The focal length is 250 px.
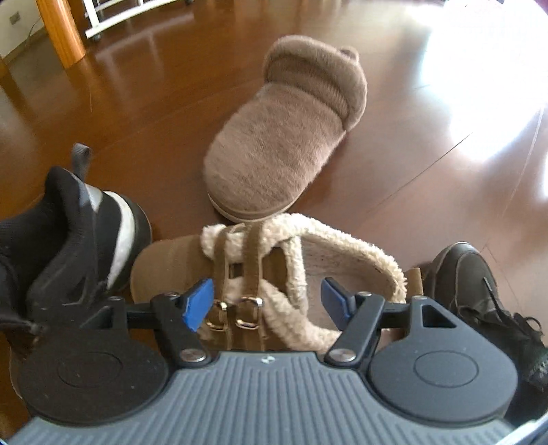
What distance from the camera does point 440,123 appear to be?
34.8 centimetres

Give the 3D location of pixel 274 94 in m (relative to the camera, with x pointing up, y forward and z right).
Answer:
(0.137, 0.249, 0.005)

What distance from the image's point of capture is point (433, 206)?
284 mm

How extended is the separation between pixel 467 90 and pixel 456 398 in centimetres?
62.9

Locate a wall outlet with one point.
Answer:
[14,17]

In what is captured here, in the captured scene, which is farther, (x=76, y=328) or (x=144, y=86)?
(x=144, y=86)

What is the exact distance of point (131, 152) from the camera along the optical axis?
0.326 m

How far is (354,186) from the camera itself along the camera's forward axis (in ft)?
0.971

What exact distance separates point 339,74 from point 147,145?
10.51 inches

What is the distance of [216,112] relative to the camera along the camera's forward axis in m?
0.347

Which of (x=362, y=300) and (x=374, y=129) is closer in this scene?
(x=362, y=300)

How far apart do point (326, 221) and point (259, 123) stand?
123mm

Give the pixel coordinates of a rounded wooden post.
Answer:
[61,30]

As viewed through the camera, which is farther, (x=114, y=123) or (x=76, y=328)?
(x=114, y=123)

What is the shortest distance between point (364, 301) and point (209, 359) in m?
0.059

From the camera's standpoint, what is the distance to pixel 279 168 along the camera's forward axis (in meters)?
0.247

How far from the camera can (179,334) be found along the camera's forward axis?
68mm

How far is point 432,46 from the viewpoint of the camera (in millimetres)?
483

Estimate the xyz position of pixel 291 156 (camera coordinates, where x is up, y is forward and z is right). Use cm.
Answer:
(6.7, 24.8, 2.1)
